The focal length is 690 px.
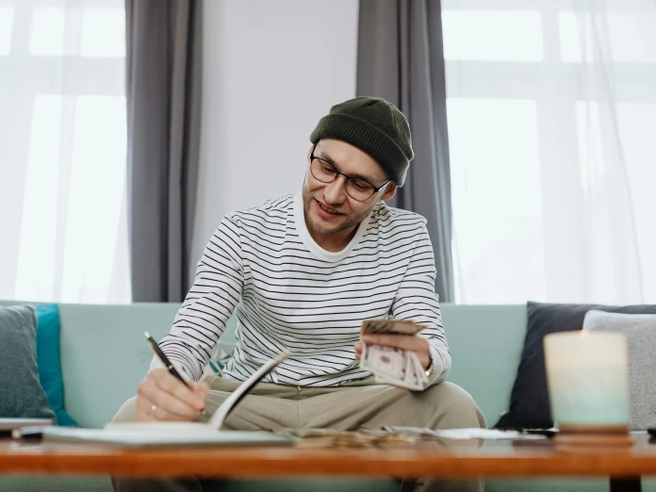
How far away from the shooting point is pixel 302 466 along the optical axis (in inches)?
24.3

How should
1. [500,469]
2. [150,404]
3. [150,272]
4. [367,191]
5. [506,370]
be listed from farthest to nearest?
[150,272], [506,370], [367,191], [150,404], [500,469]

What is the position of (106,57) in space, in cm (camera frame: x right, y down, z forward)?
(-100, -85, 312)

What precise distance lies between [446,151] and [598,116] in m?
0.72

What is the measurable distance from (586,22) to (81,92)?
2.32 metres

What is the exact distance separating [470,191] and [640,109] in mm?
869

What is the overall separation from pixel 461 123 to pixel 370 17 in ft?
2.03

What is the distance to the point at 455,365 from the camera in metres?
2.27

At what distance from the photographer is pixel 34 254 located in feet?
9.75

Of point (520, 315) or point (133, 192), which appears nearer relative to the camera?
point (520, 315)

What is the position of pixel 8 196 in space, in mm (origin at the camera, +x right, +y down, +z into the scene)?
(-1386, -215, 2996)

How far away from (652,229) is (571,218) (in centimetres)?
36

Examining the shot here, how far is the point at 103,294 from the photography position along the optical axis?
2.95 m

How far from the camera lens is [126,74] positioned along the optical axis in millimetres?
2962

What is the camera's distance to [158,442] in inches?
26.2

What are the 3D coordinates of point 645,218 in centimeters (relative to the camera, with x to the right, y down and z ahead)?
(140, -12, 307)

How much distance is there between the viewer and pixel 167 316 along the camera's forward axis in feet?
7.63

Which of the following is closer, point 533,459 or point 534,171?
point 533,459

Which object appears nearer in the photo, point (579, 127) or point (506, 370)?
point (506, 370)

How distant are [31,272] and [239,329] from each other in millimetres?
1572

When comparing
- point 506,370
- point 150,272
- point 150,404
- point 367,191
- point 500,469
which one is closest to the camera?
point 500,469

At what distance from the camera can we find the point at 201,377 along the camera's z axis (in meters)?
1.65

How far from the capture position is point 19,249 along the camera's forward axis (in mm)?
2961
